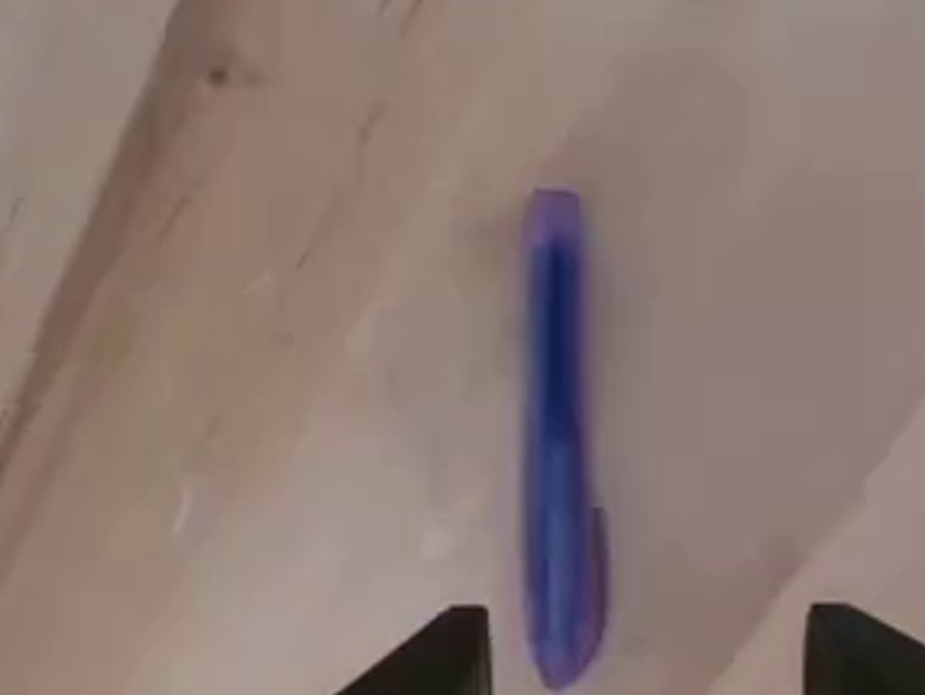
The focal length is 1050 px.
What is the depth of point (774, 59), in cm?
16.5
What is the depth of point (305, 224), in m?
0.172
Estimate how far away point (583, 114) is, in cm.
16.7
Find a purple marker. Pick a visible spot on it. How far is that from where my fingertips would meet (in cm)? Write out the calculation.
Where the fingertips would meet: at (658, 661), depth ≈ 11.0 cm
Purple marker: at (554, 441), depth ≈ 18.3 cm
Forward = object depth - fingertip depth = 18.3 - 11.0 = 7.3 cm
Right of the fingertips ≈ -1.1 cm
Down from the fingertips ≈ -2.5 cm
Distance = √(forward² + right² + down²) = √(7.3² + (-1.1)² + (-2.5)²) = 7.8 cm
